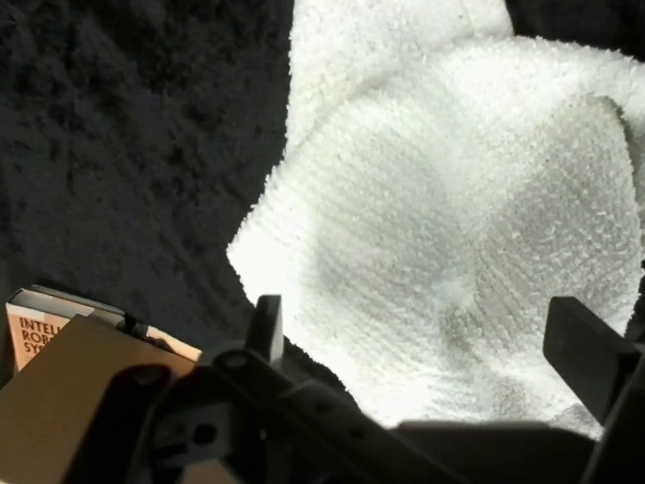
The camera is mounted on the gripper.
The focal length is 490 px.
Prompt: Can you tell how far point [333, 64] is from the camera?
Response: 187 mm

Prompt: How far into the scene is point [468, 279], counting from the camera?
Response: 176 mm

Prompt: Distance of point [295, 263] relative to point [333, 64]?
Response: 76 mm

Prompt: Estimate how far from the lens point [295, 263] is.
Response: 181 mm

